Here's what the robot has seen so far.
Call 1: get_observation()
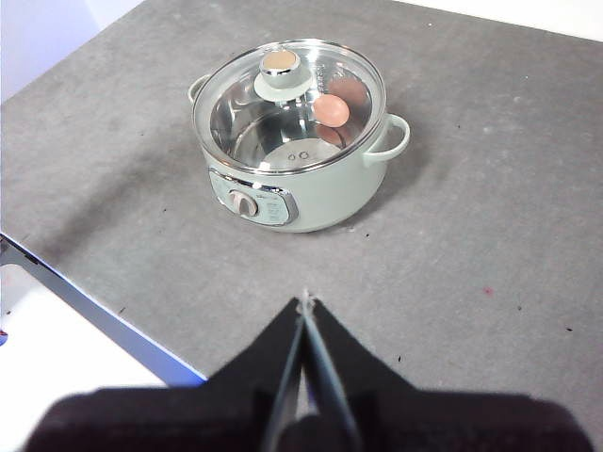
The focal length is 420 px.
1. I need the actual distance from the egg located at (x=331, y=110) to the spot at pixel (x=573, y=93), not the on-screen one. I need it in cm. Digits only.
37.4
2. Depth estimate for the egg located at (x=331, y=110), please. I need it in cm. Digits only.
59.3
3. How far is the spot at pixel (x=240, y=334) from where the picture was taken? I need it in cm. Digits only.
50.1
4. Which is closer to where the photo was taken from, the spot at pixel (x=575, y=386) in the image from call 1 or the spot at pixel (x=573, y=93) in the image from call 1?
spot at pixel (x=575, y=386) in the image from call 1
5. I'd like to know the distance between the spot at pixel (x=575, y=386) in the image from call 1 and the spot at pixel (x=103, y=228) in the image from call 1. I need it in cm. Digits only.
61.4
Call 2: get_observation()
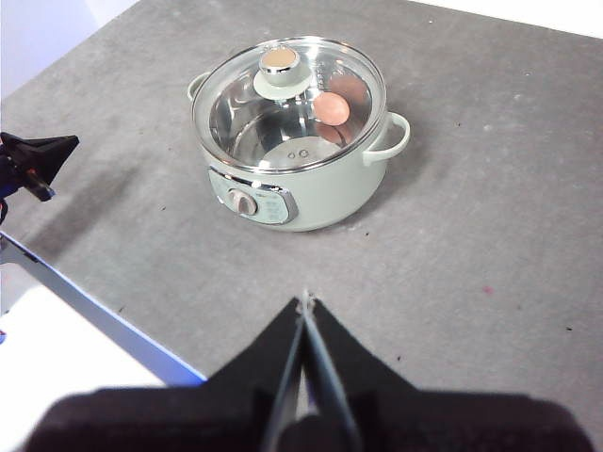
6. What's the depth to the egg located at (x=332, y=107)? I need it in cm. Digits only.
58.8
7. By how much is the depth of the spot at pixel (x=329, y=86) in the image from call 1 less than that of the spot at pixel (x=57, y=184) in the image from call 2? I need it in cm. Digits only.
9.7
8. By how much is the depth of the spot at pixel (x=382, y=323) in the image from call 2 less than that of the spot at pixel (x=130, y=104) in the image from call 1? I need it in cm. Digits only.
27.7
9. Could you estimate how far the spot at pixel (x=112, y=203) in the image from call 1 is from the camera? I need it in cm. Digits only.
63.9
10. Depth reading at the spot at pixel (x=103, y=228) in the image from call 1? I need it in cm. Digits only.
61.5
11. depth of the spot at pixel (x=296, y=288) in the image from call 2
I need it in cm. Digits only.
52.4
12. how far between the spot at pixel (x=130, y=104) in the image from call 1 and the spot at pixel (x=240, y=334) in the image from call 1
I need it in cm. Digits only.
49.5
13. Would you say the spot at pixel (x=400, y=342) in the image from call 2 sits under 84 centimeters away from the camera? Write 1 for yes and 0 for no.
1
